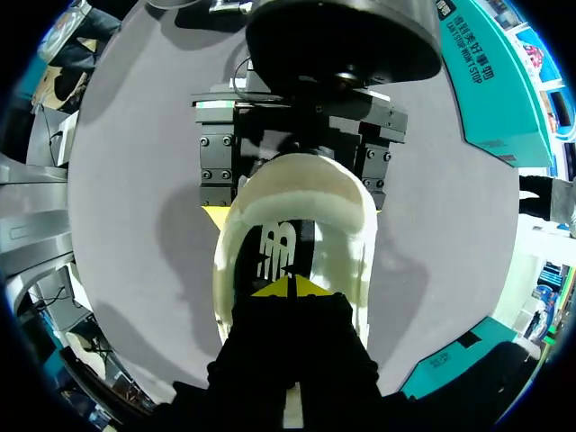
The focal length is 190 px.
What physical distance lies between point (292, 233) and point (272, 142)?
0.085m

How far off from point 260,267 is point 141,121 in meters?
0.202

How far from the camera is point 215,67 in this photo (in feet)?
0.495

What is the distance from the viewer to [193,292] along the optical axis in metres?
0.167

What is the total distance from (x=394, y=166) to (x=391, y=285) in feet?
0.437

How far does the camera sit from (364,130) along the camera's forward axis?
0.113m

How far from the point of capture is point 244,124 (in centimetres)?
16.0

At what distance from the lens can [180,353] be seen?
0.170 metres

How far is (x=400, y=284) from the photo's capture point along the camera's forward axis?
0.186 meters

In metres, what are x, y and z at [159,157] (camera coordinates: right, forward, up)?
(-0.133, 0.154, 0.050)

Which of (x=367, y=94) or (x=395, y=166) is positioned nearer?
(x=367, y=94)

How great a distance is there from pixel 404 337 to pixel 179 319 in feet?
1.010

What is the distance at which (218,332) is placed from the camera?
0.173 metres

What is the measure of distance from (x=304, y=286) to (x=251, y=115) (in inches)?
5.86

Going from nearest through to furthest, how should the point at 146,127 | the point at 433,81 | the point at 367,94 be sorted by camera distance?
the point at 367,94 → the point at 146,127 → the point at 433,81

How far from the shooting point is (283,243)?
0.420 ft

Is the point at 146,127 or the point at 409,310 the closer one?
the point at 146,127

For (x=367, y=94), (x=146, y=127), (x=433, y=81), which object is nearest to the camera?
(x=367, y=94)

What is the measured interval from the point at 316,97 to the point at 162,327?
28.8 cm

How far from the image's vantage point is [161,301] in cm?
16.4

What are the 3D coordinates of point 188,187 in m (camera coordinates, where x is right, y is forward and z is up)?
(-0.097, 0.159, 0.018)

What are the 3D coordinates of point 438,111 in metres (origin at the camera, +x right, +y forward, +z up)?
(0.198, 0.175, 0.129)
